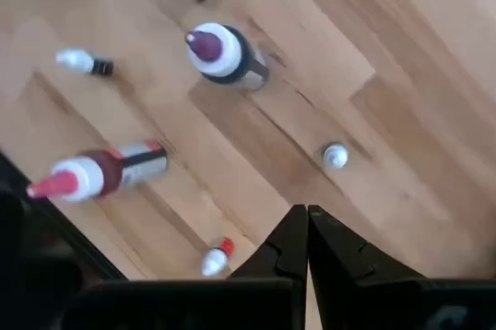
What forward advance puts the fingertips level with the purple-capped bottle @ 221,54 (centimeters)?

Around 7 centimeters forward.

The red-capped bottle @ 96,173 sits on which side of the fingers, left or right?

It's left for the red-capped bottle @ 96,173.

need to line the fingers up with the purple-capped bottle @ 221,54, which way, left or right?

Left.

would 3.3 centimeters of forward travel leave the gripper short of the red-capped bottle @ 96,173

yes

